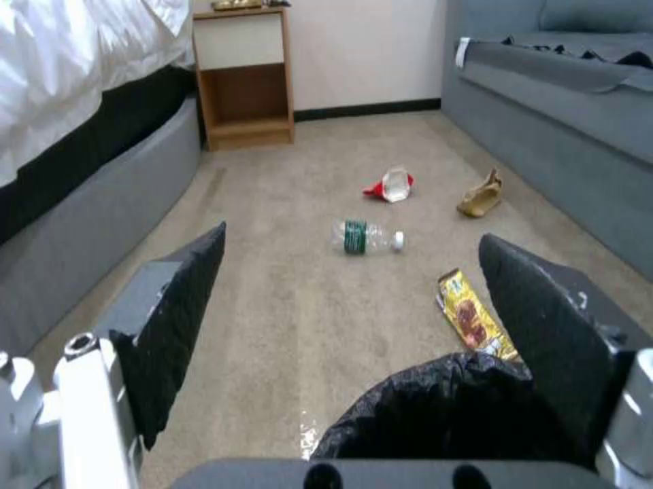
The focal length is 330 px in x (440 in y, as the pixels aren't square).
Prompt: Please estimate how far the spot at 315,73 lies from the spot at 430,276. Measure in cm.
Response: 127.7

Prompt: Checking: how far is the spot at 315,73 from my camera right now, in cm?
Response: 176.8

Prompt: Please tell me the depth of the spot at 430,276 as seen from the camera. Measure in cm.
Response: 77.5

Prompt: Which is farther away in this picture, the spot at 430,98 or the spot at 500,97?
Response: spot at 430,98

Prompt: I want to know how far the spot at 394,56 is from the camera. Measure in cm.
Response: 175.8

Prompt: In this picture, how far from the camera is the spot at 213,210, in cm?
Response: 109.6

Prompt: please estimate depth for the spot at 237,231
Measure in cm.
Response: 98.0

